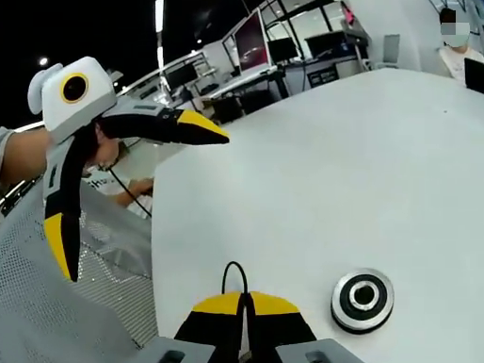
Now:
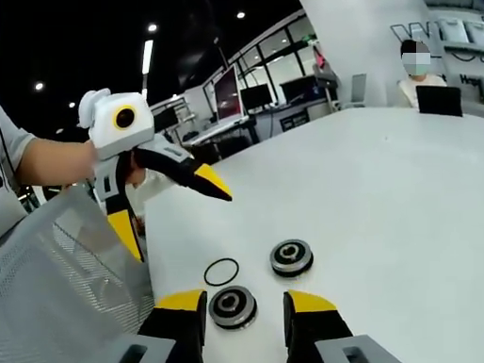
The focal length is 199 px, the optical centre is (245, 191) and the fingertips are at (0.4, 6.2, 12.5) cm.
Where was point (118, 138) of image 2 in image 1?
[71, 113]
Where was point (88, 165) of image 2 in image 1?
[47, 152]
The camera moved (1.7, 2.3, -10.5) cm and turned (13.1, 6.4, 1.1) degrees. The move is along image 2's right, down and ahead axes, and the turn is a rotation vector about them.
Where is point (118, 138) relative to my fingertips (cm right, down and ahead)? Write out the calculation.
In image 1: (71, 113)
Lens distortion: too large to triangulate
Estimated depth ≈ 17.6 cm
Right of the camera ≈ -13.7 cm
Down from the camera ≈ -5.7 cm
From the fingertips = (right, down, depth) - fingertips = (-13.7, -5.7, 17.6) - (0.4, 6.2, 12.5) = (-14.1, -11.9, 5.1) cm
Would closing now pinch that exact spot? no
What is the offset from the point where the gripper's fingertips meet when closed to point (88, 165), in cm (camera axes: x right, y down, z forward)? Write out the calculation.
In image 1: (47, 152)
Lens distortion: too large to triangulate
Estimated depth ≈ 19.4 cm
Right of the camera ≈ -19.9 cm
Down from the camera ≈ -3.3 cm
From the fingertips = (right, down, depth) - fingertips = (-19.9, -3.3, 19.4) - (0.4, 6.2, 12.5) = (-20.3, -9.5, 6.9) cm
Would closing now pinch that exact spot? no
